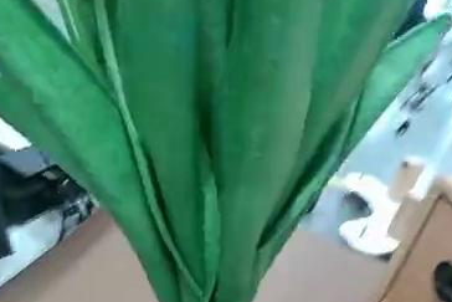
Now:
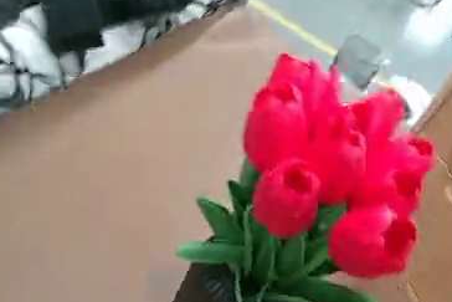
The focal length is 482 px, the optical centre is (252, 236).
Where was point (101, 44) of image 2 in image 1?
[8, 252]
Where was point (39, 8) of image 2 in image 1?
out of view
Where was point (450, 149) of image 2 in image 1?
out of view
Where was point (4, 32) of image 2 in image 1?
out of view
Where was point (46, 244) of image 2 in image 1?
out of view
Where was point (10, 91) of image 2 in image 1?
out of view
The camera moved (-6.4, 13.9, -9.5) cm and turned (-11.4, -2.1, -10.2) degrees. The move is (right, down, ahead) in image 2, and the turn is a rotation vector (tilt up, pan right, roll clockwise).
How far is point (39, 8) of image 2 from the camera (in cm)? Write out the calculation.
Match in image 1: out of view, so can't triangulate
Depth ≈ 80.1 cm
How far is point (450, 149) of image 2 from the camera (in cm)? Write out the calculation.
Match in image 1: out of view, so can't triangulate
Depth ≈ 63.1 cm
